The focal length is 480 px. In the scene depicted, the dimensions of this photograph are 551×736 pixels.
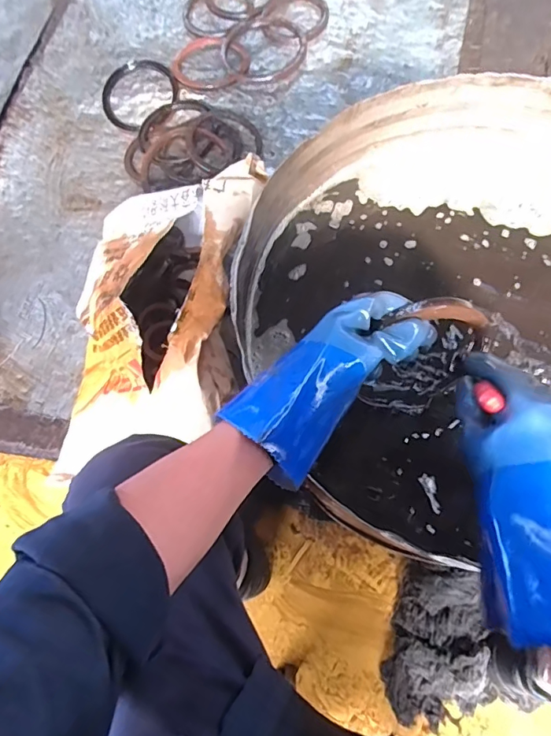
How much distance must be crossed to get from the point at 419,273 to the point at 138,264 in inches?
14.72

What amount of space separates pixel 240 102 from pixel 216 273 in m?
0.564

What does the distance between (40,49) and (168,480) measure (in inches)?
44.09

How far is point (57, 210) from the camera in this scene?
0.984 m

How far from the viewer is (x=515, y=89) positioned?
0.567 metres

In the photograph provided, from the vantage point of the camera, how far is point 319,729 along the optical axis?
1.339 ft

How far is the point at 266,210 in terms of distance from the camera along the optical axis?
0.549 metres

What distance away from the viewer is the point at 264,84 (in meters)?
1.006

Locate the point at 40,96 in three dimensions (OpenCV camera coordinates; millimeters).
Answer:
(-494, -570, 998)

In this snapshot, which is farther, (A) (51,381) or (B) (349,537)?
(A) (51,381)

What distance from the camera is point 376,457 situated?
537mm

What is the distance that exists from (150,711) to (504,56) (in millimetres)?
1263

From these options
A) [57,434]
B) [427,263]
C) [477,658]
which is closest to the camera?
[427,263]

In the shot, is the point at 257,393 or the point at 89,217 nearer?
the point at 257,393

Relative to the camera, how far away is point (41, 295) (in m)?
0.929

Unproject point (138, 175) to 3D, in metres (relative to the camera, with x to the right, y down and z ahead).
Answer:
(-0.281, -0.393, 0.971)

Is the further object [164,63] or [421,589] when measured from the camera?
[164,63]

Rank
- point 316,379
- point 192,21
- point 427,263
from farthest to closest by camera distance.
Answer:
point 192,21, point 427,263, point 316,379

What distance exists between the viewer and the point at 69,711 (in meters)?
0.231

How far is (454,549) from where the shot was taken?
49.8 cm

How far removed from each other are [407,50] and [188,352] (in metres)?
0.856

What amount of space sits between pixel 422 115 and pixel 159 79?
2.191ft

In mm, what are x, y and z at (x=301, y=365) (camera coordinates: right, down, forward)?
(21, -2, 395)
